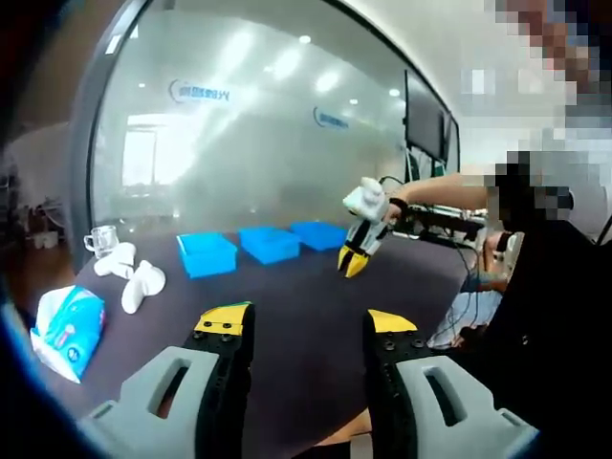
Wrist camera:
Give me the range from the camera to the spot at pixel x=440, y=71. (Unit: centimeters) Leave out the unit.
137.5
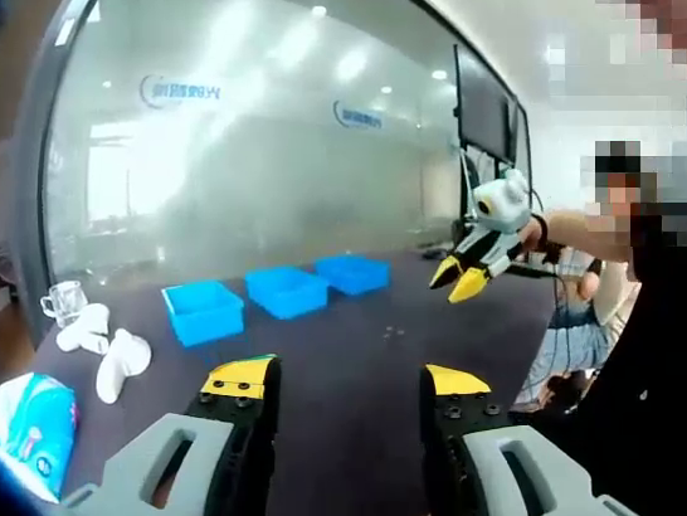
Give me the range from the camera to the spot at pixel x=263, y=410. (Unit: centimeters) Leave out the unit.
7.6
